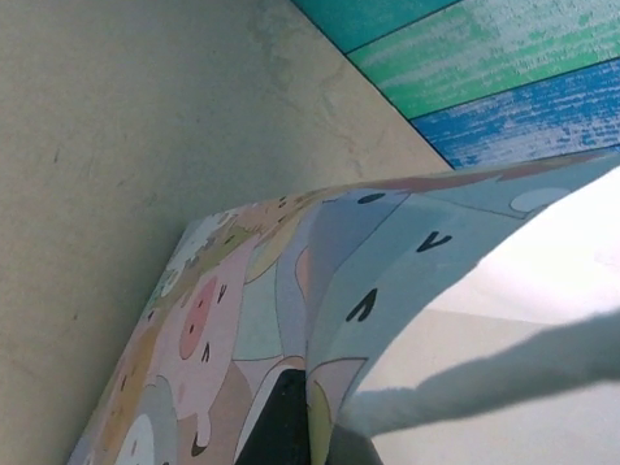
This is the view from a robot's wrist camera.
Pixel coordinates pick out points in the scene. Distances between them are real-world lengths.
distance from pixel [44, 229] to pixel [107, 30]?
0.122 m
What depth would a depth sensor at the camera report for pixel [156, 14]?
0.313 m
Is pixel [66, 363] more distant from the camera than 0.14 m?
yes
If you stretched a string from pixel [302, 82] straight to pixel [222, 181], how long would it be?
0.107 m
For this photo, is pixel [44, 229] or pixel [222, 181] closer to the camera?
pixel [44, 229]
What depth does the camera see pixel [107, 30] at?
0.293 m
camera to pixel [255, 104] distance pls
0.359 m
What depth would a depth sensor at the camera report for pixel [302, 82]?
0.388 m
